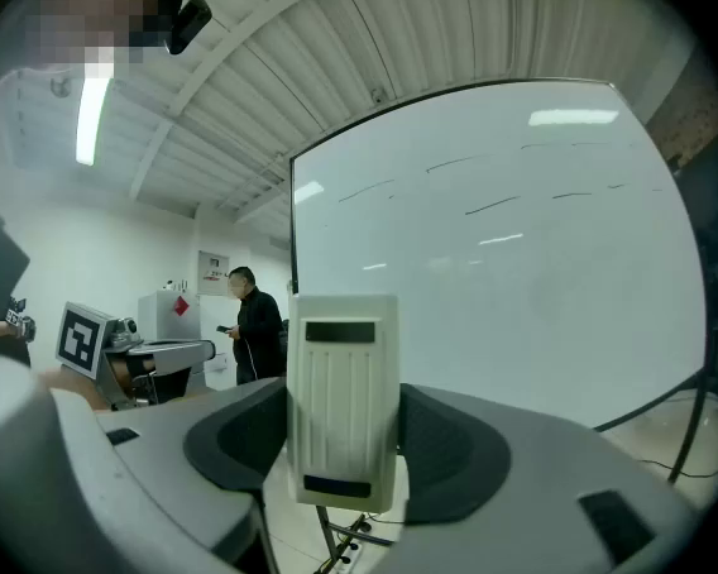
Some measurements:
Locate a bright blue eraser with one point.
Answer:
Not in the image.
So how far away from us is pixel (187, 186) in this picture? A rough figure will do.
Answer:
162 cm.
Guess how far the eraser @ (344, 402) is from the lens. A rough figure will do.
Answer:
8 cm.
